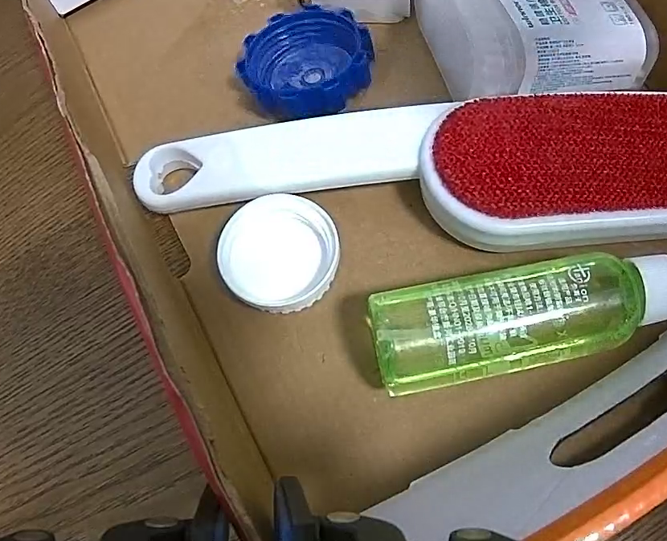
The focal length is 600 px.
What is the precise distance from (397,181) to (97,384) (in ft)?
0.448

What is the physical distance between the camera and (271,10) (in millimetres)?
270

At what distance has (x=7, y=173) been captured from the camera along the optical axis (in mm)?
252

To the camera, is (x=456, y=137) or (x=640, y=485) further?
(x=456, y=137)

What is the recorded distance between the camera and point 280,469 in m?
0.191

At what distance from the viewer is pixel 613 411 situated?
17.8cm

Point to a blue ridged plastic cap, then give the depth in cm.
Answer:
(305, 64), 23.2 cm

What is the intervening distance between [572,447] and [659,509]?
4.9 cm

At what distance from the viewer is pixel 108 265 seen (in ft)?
0.745

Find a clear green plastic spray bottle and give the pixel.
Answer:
[522,321]

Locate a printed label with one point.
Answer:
[538, 21]

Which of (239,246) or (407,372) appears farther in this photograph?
(239,246)

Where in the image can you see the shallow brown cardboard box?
(128, 228)

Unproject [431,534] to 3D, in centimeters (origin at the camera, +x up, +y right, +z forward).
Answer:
(-6.4, 2.6, 13.7)

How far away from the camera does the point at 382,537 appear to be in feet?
0.297

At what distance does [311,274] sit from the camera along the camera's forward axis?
0.202 m

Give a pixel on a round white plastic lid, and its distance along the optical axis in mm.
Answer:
(278, 253), 204 mm

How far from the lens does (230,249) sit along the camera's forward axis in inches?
8.04

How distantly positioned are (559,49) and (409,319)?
0.379 ft

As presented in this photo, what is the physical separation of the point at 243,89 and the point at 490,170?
0.116 m

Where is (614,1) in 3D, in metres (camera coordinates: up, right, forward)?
(0.109, 0.113, 0.203)
